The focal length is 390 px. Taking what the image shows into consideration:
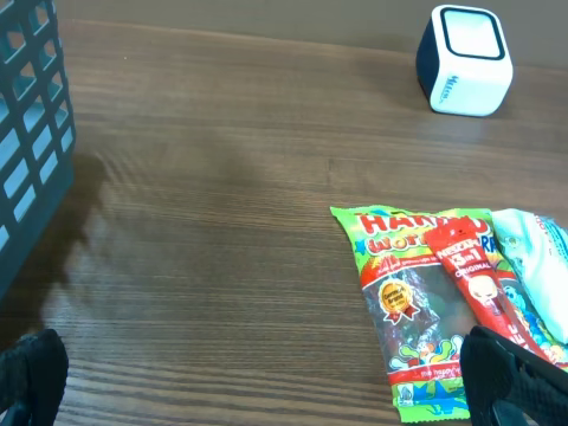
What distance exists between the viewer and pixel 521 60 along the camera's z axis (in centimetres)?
61.2

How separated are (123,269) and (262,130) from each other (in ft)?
0.697

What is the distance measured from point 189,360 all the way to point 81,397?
0.214 feet

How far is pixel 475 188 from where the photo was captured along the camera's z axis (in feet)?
1.289

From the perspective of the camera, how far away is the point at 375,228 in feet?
1.007

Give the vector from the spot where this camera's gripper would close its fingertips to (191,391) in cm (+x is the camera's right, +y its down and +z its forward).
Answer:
(-5.1, 7.4, 13.4)

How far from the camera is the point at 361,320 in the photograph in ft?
0.909

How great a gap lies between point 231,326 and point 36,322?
5.07 inches

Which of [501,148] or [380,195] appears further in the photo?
[501,148]

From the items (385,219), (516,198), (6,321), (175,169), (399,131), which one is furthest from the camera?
(399,131)

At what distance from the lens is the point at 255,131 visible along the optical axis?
1.357 feet

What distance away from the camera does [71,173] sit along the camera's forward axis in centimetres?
32.2

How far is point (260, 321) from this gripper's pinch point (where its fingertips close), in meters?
0.176

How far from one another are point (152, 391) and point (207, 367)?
0.116 feet

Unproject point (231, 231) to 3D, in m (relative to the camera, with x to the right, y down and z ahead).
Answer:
(-0.044, 0.015, 0.317)

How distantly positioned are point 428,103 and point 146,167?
1.151 ft

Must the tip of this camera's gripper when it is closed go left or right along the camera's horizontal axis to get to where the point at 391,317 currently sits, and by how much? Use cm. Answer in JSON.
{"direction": "right", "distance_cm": 7.8}

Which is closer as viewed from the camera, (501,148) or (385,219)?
(385,219)

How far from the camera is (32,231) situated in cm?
26.6

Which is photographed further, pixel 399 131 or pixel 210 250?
pixel 399 131

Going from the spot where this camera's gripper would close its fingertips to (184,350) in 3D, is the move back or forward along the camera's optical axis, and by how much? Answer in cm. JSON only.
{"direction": "forward", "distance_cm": 15.0}

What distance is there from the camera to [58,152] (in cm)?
27.6

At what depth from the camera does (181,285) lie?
0.908ft

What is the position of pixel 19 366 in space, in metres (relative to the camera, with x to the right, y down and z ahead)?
(-0.053, 0.030, 0.073)

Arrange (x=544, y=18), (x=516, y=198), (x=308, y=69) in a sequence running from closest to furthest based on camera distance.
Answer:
1. (x=516, y=198)
2. (x=308, y=69)
3. (x=544, y=18)

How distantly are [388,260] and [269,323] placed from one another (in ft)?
0.320

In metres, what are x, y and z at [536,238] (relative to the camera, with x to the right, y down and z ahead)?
(0.188, 0.019, 0.292)
